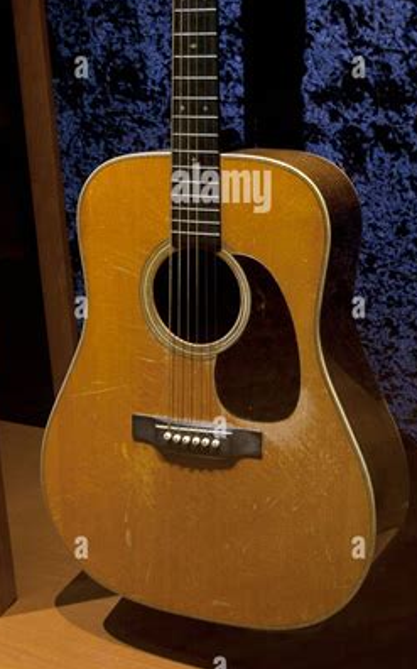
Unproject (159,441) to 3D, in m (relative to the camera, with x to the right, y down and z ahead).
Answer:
(-0.06, 0.14, 1.40)

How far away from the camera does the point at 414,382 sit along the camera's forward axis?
5.44 feet

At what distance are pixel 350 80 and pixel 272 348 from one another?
1.51 ft

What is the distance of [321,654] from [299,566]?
20 centimetres

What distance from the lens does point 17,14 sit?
69.2 inches

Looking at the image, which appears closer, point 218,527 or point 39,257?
point 218,527

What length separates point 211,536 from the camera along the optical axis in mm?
1392

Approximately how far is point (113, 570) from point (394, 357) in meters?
0.54

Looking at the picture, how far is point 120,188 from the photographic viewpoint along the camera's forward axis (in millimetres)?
1375

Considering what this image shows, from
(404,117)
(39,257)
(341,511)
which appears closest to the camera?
(341,511)

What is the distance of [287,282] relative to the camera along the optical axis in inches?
50.7

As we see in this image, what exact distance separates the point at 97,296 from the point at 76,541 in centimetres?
35

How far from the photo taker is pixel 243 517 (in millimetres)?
1368

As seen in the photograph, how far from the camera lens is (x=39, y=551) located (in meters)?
1.76

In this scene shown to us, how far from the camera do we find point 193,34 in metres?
1.32

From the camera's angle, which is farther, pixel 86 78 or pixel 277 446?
pixel 86 78

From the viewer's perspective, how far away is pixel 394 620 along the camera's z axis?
154 centimetres

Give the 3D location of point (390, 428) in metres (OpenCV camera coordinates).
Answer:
(0.25, 0.12, 1.42)

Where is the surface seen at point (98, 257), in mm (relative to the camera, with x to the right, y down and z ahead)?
(-149, -105, 1415)

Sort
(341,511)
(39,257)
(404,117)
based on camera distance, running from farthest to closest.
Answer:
1. (39,257)
2. (404,117)
3. (341,511)

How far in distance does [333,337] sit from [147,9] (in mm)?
687

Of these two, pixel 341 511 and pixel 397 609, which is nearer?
pixel 341 511

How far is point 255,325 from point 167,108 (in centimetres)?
53
